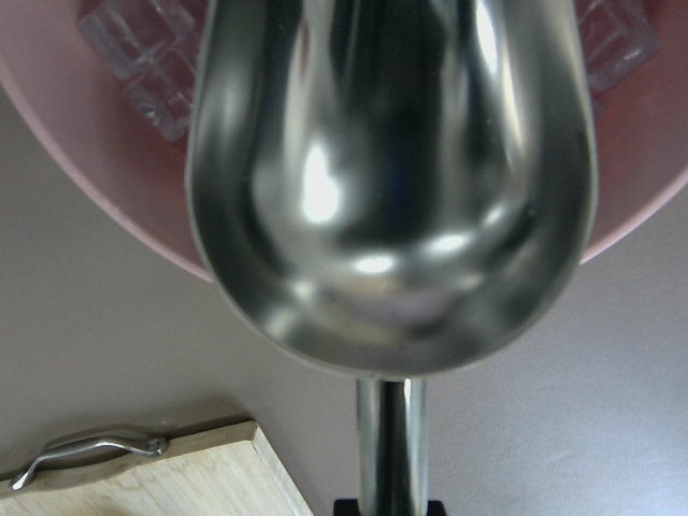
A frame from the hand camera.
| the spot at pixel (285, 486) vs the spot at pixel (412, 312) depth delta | 204mm. |
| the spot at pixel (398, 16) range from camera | 107mm. |
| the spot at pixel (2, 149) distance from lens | 235mm. |
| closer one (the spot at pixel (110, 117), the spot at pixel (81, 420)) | The spot at pixel (110, 117). |
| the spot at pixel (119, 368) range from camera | 295mm. |
